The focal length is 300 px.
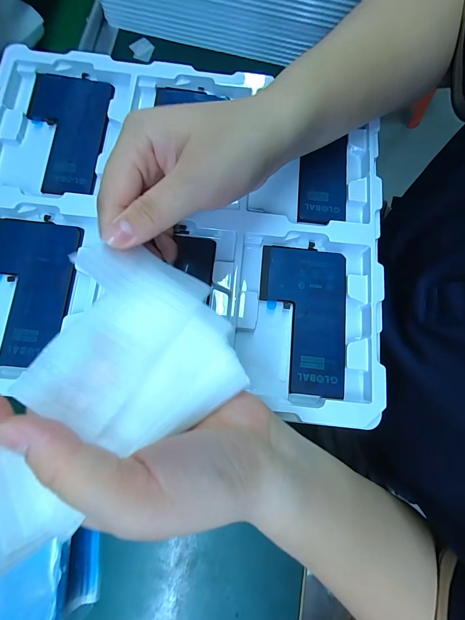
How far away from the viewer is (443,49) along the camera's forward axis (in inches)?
8.52

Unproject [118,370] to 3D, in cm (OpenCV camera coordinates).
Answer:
(-4.9, 2.6, 12.8)

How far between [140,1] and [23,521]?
1.598 feet

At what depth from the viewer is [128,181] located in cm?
15.4

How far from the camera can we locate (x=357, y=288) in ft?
0.737

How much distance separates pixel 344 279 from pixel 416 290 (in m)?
0.053

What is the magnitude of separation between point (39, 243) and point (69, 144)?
0.091 metres

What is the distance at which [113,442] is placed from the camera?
12.5 cm

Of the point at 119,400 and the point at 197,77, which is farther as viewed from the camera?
the point at 197,77

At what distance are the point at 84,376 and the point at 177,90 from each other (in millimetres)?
257

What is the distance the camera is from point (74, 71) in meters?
0.256

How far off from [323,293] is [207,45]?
1.172 feet

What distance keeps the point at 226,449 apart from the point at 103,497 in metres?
0.048

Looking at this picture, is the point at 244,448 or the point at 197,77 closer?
the point at 244,448

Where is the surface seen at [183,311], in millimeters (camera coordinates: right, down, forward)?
(-26, 1, 155)

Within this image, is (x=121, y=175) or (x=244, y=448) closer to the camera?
(x=244, y=448)

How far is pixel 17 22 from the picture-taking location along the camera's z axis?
328mm

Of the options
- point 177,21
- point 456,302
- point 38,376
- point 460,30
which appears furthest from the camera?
point 177,21

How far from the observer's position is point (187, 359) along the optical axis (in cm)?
14.4

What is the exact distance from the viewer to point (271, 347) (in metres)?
0.220

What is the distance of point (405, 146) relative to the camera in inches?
19.69

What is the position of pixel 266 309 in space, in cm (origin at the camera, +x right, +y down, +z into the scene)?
(2.6, 0.0, 22.2)

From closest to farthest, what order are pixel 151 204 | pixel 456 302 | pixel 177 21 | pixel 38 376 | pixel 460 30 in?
pixel 38 376 < pixel 151 204 < pixel 456 302 < pixel 460 30 < pixel 177 21
